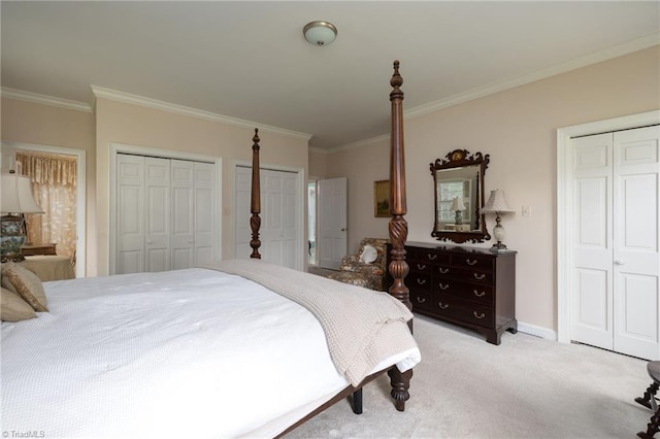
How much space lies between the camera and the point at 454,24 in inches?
87.8

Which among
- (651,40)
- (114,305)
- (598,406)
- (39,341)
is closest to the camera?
(39,341)

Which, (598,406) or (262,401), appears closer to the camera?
(262,401)

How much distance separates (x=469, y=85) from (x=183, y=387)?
144 inches

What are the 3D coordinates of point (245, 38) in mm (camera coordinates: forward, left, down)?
(2416, 681, -1465)

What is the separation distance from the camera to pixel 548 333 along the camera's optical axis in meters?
2.96

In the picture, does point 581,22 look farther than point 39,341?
Yes

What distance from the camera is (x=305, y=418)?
1.37m

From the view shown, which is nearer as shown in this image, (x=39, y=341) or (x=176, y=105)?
(x=39, y=341)

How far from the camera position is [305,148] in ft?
17.2

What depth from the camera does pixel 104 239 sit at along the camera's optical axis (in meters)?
3.39

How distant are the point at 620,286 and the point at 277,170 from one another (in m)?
4.37

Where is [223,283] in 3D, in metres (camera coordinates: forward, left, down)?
(2.06, 0.74, 0.44)

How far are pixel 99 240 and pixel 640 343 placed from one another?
5.33 metres

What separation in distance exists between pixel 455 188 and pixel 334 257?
309 cm

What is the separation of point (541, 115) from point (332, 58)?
7.10ft

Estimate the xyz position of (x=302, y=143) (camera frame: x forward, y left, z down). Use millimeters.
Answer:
(5191, 475, -1319)

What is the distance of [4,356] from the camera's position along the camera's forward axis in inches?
38.1

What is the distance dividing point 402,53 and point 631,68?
192 cm

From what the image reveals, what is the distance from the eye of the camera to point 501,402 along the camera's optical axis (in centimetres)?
194

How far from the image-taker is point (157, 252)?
3.84 m

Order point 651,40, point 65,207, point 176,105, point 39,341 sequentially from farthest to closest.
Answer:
point 65,207 > point 176,105 > point 651,40 > point 39,341

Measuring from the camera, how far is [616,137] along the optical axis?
2617mm
